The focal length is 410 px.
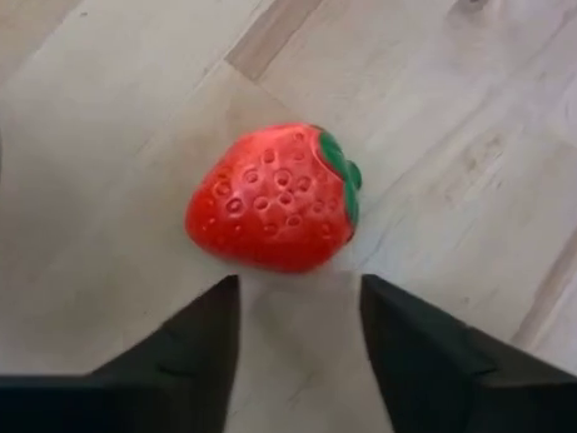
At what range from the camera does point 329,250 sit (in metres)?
0.102

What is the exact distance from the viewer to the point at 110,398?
0.111ft

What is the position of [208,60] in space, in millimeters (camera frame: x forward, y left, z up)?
(119, 24, 46)

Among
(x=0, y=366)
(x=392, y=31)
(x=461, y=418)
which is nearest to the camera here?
(x=461, y=418)

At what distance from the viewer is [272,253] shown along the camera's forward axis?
0.100 meters

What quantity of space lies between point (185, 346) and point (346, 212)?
2.04 inches

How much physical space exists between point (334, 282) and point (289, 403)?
36 millimetres

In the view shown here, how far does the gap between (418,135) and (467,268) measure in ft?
0.138

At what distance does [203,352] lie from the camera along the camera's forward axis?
64 millimetres

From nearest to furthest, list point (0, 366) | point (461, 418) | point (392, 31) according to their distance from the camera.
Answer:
point (461, 418) → point (0, 366) → point (392, 31)

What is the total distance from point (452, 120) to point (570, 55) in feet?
0.148

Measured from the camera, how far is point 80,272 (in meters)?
0.110

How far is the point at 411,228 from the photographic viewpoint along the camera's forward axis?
0.400 ft

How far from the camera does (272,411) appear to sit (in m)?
0.113

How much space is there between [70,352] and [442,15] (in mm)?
149

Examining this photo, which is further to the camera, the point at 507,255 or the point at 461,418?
the point at 507,255

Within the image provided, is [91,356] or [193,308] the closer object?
[193,308]

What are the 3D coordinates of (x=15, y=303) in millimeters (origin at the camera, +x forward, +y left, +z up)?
(107, 75, -24)

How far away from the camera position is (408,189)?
123mm

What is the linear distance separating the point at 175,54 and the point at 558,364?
14.7 centimetres

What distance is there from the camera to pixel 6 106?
11.1 centimetres

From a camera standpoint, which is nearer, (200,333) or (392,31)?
(200,333)

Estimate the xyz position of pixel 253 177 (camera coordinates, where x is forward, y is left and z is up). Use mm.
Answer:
(98, 9, 10)
